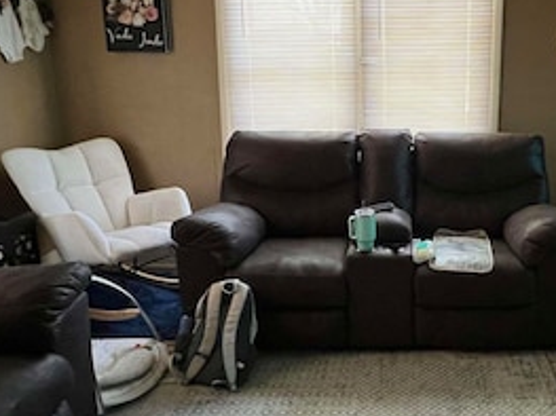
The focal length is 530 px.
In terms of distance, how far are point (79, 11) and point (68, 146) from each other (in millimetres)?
836

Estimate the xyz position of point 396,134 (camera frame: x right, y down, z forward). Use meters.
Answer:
(0.71, -0.44, 2.99)

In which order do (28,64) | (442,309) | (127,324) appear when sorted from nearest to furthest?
(442,309) < (127,324) < (28,64)

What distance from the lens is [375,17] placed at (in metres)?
3.21

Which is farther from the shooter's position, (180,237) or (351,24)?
(351,24)

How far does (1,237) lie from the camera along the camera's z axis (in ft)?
9.86

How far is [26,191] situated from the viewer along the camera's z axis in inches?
124

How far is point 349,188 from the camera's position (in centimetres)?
302

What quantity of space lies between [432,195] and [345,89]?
0.94m

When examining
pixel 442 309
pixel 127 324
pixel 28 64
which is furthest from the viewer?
pixel 28 64

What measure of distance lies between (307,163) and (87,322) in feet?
4.45

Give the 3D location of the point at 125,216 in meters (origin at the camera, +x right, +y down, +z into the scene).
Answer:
(-0.84, 0.03, 3.54)

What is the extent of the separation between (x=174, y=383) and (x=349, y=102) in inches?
74.6

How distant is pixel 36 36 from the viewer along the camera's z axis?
3521 millimetres

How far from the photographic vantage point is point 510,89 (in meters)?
3.08

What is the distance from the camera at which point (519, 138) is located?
9.17 ft

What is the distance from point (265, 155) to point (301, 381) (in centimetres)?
127

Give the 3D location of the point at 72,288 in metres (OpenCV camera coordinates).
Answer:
(-0.66, 0.27, 2.10)

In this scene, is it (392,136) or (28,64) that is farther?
(28,64)

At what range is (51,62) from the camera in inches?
145

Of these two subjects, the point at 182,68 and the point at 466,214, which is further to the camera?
the point at 182,68

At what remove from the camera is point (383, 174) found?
9.62 ft

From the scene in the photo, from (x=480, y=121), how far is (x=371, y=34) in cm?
90
